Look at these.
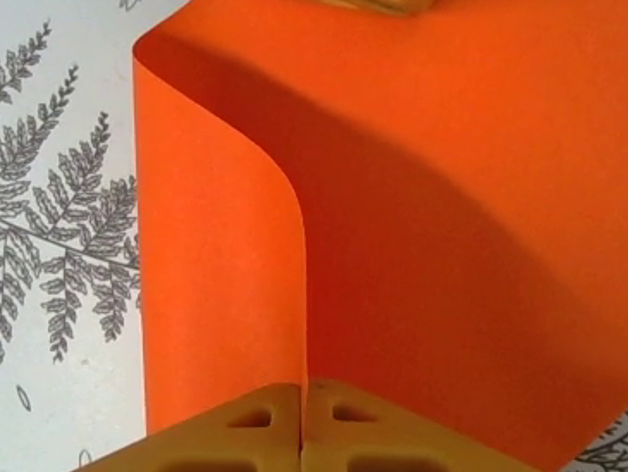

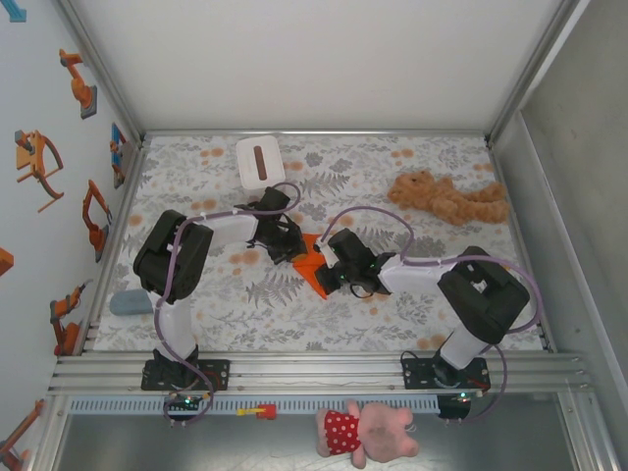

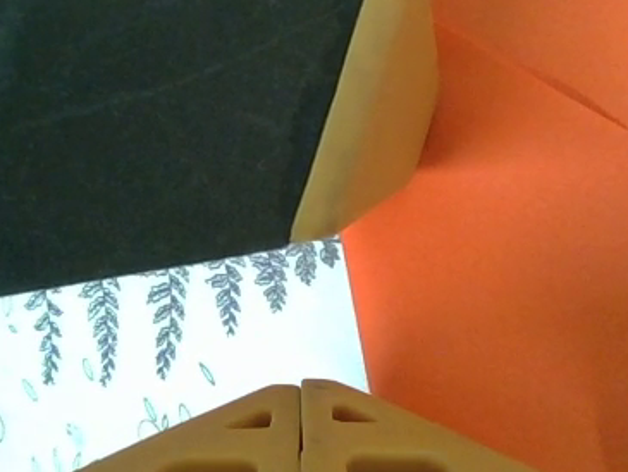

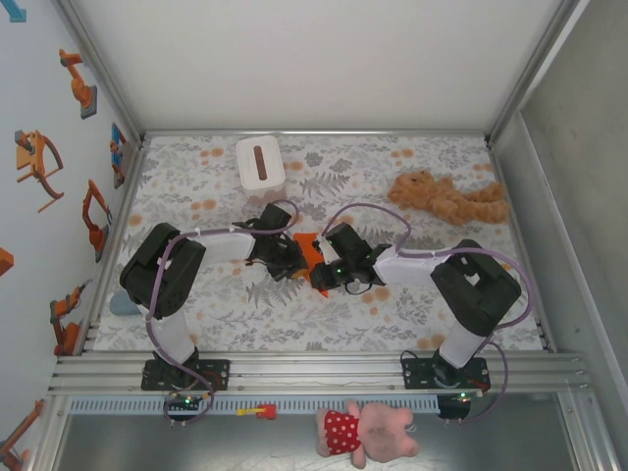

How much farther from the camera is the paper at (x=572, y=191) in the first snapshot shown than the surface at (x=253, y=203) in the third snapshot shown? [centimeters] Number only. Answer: 3.6
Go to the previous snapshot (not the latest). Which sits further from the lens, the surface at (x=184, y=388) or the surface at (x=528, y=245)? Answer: surface at (x=184, y=388)
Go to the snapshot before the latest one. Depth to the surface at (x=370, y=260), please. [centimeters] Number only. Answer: 10.8
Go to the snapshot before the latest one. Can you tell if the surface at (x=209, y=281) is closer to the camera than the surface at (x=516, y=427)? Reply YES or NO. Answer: NO.
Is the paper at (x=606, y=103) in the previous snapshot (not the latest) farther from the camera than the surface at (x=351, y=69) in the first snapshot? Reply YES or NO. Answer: NO.
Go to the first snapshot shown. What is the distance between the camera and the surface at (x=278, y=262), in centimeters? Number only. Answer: 10.2
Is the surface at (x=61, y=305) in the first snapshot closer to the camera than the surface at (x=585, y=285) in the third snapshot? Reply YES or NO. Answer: NO.
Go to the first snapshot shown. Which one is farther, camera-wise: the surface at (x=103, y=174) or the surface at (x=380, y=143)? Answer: surface at (x=103, y=174)
